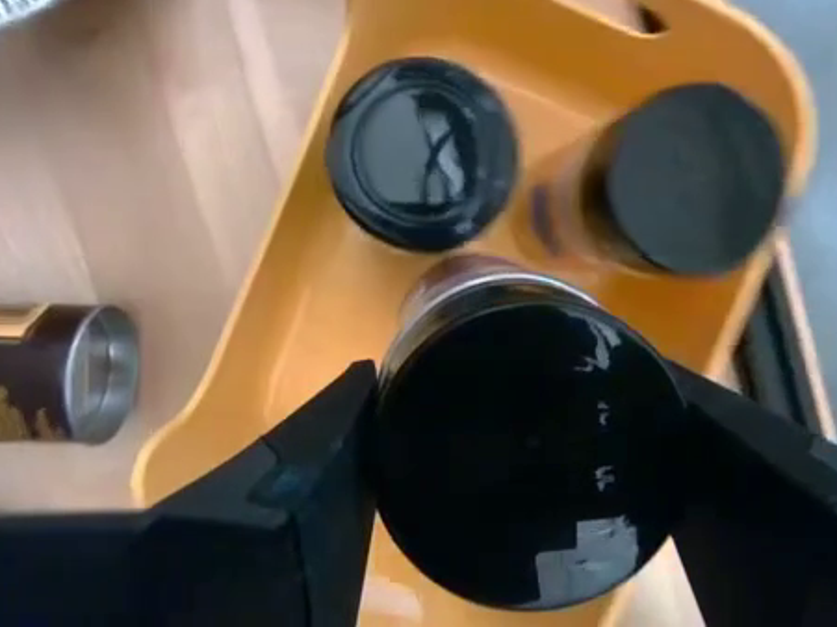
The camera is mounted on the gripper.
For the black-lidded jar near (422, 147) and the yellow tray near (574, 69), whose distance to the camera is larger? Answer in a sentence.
Of the black-lidded jar near (422, 147) and the yellow tray near (574, 69), the more remote from the camera is the yellow tray.
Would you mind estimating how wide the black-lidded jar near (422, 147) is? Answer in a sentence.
The physical width of the black-lidded jar near (422, 147) comes out to 4.4 cm.
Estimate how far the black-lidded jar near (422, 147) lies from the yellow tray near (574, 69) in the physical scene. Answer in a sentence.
Measured in 3D, the distance from the yellow tray near (574, 69) to the black-lidded jar near (422, 147) is 11.4 cm.
